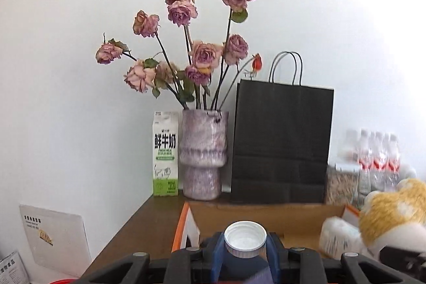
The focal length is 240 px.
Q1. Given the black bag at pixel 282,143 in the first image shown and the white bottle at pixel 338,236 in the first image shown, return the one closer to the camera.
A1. the white bottle

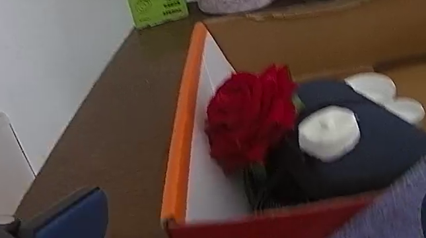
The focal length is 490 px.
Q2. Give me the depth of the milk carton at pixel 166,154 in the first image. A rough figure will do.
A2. Roughly 64 cm from the viewpoint.

